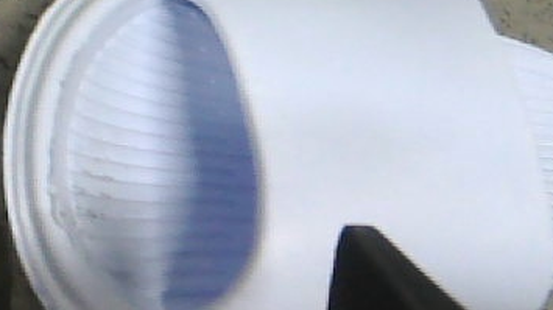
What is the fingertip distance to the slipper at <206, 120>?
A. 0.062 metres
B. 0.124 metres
A
